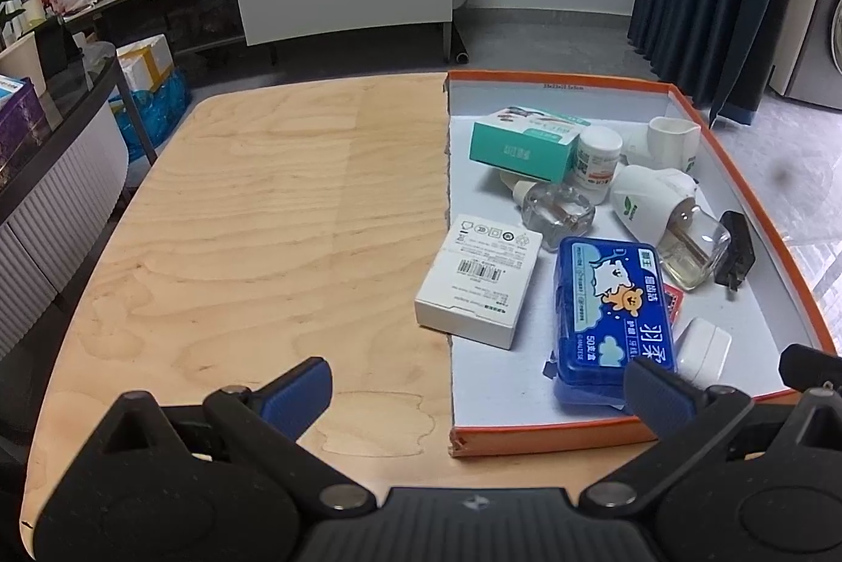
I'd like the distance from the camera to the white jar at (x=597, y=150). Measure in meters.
0.311 m.
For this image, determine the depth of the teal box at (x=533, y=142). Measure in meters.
0.306 m.
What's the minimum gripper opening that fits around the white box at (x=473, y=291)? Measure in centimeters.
5.7 cm.
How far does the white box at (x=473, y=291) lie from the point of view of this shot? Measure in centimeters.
25.9 cm.
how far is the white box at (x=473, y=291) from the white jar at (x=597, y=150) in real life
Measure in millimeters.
140 mm.
